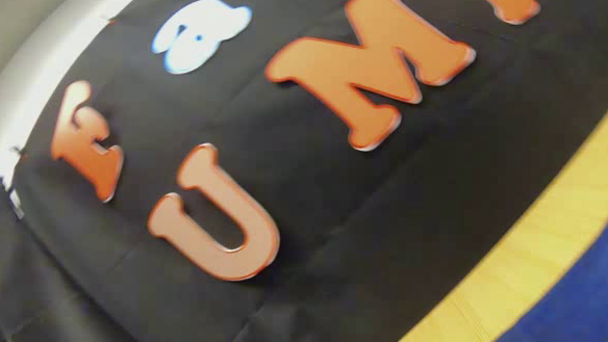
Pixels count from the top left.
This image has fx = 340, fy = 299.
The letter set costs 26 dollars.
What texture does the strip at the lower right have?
Light wood-like grain
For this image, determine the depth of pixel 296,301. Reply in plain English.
I'd estimate 30.4 in.
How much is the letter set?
26 dollars
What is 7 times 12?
84
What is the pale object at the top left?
It is a white or light blue letter-like cutout with rounded shapes.
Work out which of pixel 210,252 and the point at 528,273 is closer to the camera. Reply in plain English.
Should be the point at 528,273.
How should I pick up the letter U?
Grip one of its arms gently from the sides and lift it straight up.
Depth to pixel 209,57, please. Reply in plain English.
Its depth is about 32.4 in.
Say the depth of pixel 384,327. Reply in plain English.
Depth: 29.0 in.
